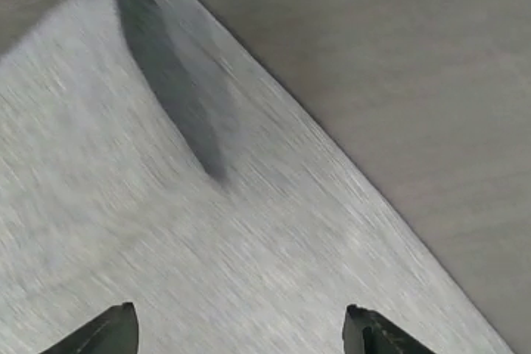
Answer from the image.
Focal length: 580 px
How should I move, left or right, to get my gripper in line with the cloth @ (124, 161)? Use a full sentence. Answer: To line up with the cloth @ (124, 161), the gripper must shift left.
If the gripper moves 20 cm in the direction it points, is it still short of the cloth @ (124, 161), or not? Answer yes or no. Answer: No.
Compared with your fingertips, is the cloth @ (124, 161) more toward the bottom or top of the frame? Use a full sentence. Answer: The cloth @ (124, 161) is closer to the top edge than the fingertips.
